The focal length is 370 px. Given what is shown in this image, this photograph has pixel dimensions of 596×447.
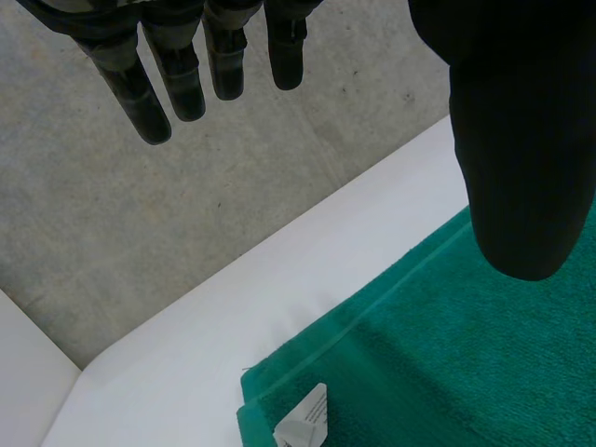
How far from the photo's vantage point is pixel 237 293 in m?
0.54

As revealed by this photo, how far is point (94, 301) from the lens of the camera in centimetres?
62.3

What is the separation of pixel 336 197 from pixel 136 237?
0.36m

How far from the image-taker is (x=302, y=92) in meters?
0.66

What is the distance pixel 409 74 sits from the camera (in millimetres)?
706

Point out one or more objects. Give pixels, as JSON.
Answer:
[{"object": "white tag", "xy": [304, 426]}]

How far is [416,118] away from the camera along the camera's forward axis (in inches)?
28.56

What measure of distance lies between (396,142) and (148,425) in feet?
2.02

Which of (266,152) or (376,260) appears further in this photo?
(266,152)

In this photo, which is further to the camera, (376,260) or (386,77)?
(386,77)

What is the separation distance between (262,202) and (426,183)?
29.1cm

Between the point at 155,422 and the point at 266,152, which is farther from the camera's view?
the point at 266,152

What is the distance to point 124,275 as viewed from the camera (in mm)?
629

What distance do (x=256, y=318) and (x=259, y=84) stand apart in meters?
0.41

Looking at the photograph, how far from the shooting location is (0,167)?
554 millimetres

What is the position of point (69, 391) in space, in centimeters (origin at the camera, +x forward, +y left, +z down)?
(55.4, 35.1, 25.3)

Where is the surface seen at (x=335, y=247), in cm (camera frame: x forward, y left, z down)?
(50.0, -5.0, 2.8)

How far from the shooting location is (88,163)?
58.4 cm
